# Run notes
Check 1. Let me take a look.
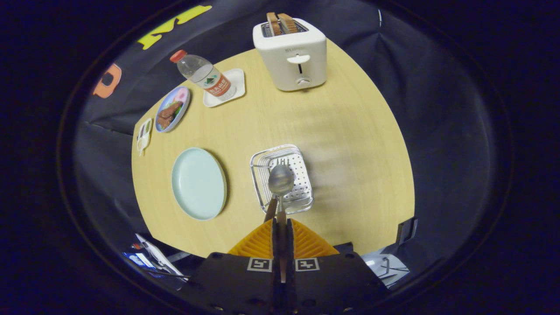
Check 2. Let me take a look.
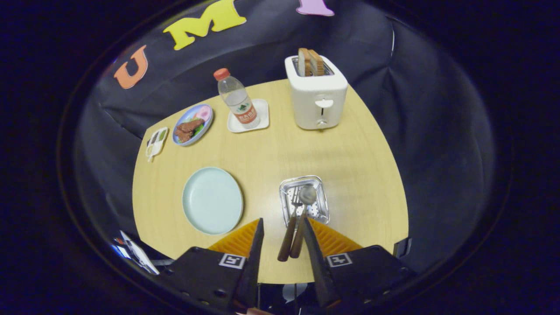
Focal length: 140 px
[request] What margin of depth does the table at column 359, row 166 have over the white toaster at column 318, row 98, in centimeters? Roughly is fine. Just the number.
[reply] 7
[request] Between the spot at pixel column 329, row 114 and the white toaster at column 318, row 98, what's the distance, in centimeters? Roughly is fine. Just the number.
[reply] 6
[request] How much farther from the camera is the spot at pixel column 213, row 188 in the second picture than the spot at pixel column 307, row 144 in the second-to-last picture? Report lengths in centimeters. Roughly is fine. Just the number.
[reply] 6
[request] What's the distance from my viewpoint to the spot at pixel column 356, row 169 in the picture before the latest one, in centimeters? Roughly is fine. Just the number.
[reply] 26
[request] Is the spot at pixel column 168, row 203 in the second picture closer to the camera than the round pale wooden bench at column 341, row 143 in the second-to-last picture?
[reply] no
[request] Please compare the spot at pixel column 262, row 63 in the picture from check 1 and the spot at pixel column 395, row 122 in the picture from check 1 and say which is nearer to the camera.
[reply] spot at pixel column 395, row 122 in the picture from check 1
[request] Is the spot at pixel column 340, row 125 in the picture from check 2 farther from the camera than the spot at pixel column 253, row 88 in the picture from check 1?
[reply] yes
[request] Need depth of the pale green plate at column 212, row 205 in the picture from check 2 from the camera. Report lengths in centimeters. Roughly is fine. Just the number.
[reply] 33
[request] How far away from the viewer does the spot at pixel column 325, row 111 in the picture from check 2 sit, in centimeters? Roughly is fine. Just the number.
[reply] 29
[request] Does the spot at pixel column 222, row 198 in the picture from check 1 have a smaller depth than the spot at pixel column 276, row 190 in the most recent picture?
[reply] yes
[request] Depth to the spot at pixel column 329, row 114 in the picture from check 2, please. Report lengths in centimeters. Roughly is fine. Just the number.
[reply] 30
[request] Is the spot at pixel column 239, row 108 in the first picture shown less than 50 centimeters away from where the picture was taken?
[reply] yes
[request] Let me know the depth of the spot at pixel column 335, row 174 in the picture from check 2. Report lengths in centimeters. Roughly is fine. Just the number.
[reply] 32
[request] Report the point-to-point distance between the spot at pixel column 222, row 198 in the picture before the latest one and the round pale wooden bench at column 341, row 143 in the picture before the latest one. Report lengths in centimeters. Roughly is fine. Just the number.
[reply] 29
